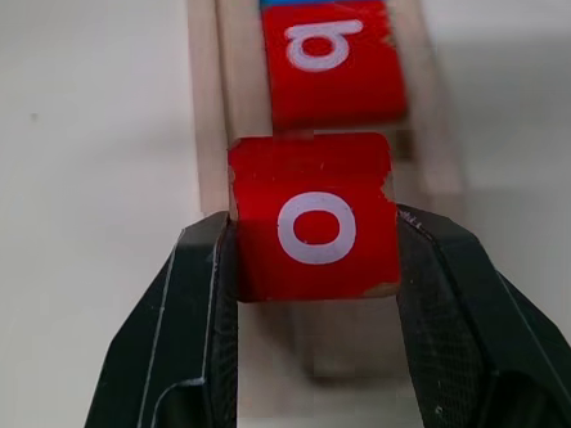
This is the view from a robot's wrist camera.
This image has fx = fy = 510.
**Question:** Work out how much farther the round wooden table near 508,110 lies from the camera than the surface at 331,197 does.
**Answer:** I can't answer that: there isn't a round wooden table in the photo.

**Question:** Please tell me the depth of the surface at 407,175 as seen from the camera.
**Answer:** 130mm

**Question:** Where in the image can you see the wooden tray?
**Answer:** 211,39

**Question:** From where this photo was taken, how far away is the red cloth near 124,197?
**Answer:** I'd need a view that shows the red cloth, and this one doesn't.

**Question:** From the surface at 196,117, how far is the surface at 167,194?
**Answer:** 22mm

